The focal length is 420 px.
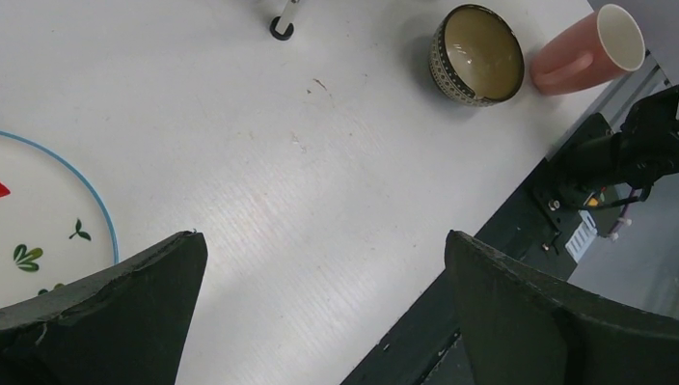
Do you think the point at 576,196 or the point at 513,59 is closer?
the point at 513,59

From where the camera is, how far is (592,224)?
22.08 inches

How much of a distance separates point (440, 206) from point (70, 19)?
0.392m

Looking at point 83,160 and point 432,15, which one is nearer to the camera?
point 83,160

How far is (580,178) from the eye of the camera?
21.24 inches

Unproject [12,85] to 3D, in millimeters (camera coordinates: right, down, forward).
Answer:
(-256, -84, 315)

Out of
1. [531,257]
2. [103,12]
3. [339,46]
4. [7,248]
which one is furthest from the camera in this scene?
[531,257]

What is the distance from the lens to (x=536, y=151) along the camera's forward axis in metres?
0.541

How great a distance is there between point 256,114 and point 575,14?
53.1cm

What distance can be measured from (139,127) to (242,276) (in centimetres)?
15.4

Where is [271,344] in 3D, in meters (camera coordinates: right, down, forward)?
(-0.059, 0.131, 0.360)

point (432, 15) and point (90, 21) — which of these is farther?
point (432, 15)

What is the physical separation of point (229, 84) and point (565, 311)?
36.5cm

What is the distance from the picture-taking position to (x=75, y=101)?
331 millimetres

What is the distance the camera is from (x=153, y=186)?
34.5 cm

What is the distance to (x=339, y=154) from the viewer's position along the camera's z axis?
0.423m

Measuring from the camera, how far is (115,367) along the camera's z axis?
8.8 cm

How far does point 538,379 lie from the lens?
8.5cm

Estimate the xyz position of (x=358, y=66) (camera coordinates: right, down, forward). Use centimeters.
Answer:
(2.0, -13.7, 45.3)

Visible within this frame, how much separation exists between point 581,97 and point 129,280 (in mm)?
658

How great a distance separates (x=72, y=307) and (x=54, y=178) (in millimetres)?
285

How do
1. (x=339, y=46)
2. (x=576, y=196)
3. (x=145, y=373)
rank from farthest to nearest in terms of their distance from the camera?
(x=576, y=196), (x=339, y=46), (x=145, y=373)

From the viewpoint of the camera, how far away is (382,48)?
47.1 centimetres
